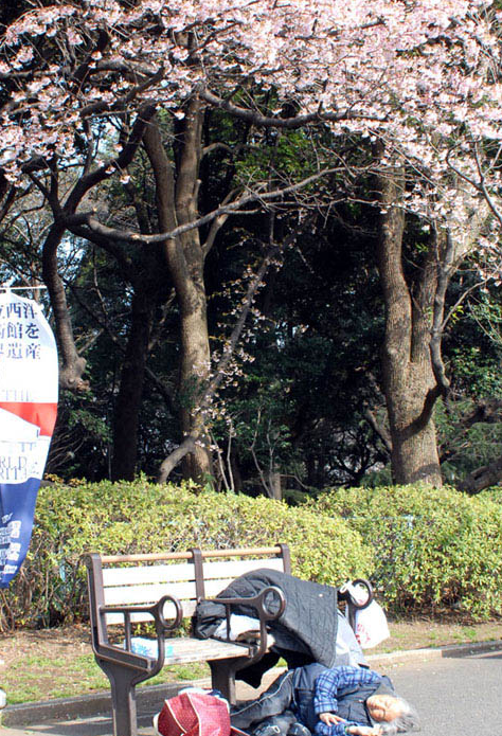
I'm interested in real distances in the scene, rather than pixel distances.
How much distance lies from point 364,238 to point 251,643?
491 inches

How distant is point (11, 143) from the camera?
11024mm

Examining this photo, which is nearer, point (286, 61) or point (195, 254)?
point (286, 61)

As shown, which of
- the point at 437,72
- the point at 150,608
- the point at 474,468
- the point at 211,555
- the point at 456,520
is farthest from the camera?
the point at 474,468

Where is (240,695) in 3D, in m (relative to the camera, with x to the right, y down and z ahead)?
(-0.08, 2.49, 7.06)

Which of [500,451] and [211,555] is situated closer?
[211,555]

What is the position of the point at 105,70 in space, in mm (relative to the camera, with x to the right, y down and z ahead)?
(-1806, -3692, 11179)

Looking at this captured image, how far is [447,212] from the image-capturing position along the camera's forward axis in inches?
508

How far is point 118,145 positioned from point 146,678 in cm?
1248

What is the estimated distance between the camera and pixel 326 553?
8981 mm

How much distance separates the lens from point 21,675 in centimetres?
718

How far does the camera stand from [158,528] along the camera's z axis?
861cm

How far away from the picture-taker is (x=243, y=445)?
16510 mm

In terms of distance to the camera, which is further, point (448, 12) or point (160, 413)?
point (160, 413)

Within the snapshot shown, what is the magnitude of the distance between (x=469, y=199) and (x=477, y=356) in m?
4.67

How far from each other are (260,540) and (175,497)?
1.01 m

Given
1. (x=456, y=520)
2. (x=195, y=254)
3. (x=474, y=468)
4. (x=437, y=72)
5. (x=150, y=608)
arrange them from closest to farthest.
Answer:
(x=150, y=608) < (x=456, y=520) < (x=437, y=72) < (x=195, y=254) < (x=474, y=468)

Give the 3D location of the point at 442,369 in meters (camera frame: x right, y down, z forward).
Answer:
(2.56, 0.01, 12.32)

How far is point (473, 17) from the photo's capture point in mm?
12872

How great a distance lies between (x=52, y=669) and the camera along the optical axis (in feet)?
24.2

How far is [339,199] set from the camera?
14.5 m

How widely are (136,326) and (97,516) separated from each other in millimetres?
9383

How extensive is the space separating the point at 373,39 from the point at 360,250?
6.61 m
